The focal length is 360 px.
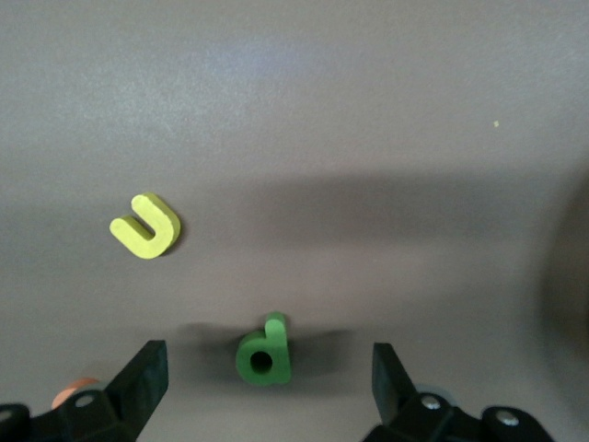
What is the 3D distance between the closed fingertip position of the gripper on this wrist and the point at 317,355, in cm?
2.1

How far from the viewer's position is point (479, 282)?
0.158 metres

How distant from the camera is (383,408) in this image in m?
0.129

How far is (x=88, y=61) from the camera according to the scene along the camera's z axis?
5.80 inches

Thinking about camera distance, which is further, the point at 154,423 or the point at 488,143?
the point at 154,423

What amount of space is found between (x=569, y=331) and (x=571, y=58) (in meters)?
0.117

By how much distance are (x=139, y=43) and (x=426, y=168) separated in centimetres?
13.0

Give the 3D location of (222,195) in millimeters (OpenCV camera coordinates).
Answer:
(-33, -12, 155)

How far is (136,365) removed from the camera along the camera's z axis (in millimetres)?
127

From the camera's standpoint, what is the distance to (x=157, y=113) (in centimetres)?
15.0

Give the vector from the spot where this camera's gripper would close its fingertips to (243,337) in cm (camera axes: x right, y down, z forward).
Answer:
(-1.4, -0.6, 0.4)

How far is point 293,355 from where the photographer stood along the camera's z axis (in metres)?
0.169

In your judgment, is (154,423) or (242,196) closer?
(242,196)

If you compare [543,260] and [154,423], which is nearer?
[543,260]

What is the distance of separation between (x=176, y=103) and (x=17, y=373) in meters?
0.156

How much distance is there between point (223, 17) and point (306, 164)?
0.221 ft

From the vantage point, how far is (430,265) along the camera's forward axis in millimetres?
158

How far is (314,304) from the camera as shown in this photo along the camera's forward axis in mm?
163

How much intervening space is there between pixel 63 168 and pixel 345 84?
12.8cm

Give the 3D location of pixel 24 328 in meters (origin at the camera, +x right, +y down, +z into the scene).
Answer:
(-0.132, 0.051, 0.171)

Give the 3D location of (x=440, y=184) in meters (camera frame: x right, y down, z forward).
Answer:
(0.061, -0.016, 0.151)

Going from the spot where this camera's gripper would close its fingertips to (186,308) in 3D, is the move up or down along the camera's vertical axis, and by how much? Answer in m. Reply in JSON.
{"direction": "up", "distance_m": 0.019}

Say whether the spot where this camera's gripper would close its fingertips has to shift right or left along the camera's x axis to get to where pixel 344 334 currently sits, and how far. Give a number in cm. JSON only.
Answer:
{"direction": "right", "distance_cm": 3.3}

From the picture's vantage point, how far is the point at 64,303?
0.168m

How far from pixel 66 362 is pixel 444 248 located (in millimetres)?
188
